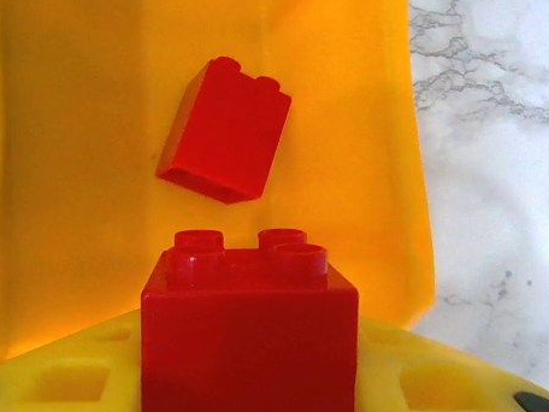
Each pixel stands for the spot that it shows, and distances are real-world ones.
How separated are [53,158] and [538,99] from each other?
0.25 m

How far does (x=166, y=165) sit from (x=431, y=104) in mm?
141

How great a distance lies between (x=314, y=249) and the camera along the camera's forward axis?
2.83 inches

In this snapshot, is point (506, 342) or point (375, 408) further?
point (506, 342)

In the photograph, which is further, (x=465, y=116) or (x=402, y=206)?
(x=465, y=116)

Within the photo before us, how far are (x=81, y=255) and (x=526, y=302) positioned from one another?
0.22 meters

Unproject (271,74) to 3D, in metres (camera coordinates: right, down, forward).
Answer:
(-0.001, -0.054, 0.190)

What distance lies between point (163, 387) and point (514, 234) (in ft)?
0.77

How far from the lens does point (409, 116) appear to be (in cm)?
13.0

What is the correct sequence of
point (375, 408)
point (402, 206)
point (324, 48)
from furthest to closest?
point (324, 48) > point (402, 206) > point (375, 408)

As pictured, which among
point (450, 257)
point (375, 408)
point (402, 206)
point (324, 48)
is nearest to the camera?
point (375, 408)

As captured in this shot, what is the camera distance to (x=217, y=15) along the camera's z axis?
0.19 m

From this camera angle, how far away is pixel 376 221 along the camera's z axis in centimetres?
13.8

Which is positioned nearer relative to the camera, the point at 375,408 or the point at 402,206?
the point at 375,408

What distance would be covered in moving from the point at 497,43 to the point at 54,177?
9.07 inches

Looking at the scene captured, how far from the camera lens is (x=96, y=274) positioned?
163mm

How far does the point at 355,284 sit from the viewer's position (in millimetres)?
147

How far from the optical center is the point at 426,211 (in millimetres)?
131

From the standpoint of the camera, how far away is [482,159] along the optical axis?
0.805ft

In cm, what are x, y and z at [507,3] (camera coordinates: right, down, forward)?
(12.6, -11.0, 25.9)

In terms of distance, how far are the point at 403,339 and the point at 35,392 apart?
58mm

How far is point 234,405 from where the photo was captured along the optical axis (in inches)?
2.56

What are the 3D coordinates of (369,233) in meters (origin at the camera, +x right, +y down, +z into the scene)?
(0.028, 0.008, 0.141)
